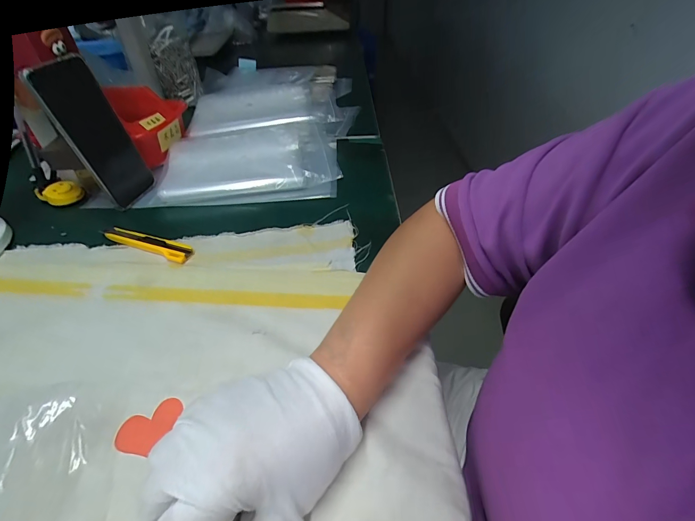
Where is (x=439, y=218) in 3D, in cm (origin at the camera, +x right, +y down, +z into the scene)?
(8.0, -3.6, 30.4)

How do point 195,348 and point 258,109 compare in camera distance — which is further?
point 258,109

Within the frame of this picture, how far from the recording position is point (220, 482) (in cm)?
16.6

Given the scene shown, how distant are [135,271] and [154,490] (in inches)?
10.06

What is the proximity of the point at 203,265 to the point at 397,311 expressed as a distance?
0.732ft

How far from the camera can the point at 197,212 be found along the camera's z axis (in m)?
0.474

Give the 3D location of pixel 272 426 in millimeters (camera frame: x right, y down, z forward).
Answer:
(-40, 89, 187)

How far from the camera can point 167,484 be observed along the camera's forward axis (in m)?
0.168

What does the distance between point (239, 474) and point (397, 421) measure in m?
0.116

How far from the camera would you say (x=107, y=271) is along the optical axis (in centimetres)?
37.0

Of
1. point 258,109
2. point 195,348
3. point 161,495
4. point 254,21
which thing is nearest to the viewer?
point 161,495

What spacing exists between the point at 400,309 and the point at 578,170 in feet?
0.471

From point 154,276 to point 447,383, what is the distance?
37.3 cm

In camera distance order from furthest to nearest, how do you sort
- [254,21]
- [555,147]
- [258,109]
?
1. [254,21]
2. [258,109]
3. [555,147]

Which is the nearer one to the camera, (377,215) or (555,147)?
(555,147)

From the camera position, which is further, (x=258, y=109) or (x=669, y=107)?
(x=258, y=109)

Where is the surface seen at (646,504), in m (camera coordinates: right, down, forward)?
(0.125, 0.102, 0.147)

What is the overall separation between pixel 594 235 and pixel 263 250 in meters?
0.305

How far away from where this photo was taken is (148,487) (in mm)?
173

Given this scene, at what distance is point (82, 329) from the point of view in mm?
312

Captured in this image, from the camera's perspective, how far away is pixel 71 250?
395mm

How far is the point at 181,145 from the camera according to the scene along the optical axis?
551 mm

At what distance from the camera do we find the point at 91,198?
0.486 m
